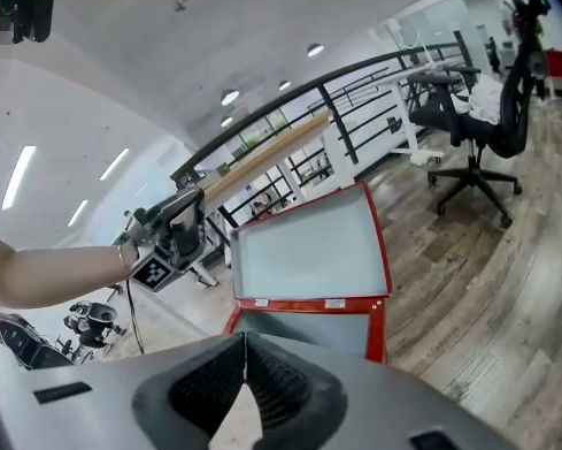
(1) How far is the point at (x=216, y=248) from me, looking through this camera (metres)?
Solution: The camera is 1.84 m from the point at (x=216, y=248).
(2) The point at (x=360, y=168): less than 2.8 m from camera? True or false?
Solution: true
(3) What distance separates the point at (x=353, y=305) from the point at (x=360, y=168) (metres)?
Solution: Around 1.76 m.
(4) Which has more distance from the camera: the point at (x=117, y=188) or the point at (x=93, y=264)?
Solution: The point at (x=117, y=188) is farther.
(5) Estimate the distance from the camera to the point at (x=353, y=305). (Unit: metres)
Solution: It's roughly 0.26 m from the lens.
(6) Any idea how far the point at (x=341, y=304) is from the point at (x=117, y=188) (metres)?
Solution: About 6.48 m apart.
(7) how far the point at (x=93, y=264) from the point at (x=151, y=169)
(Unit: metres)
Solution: ~5.90 m
